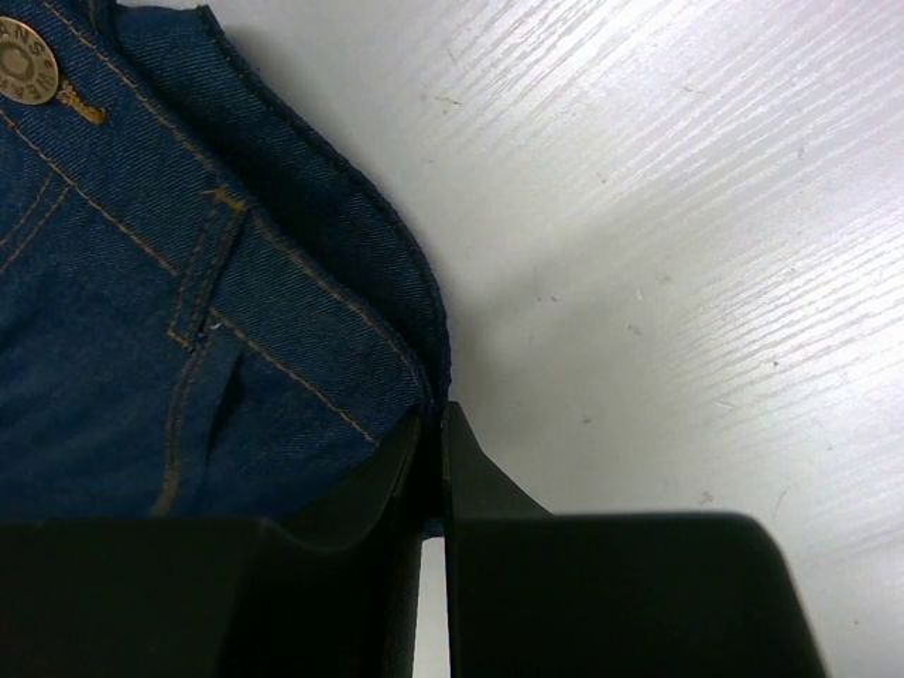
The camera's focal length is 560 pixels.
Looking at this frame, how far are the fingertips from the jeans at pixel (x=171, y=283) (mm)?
96
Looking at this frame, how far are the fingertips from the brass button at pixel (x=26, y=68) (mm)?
152
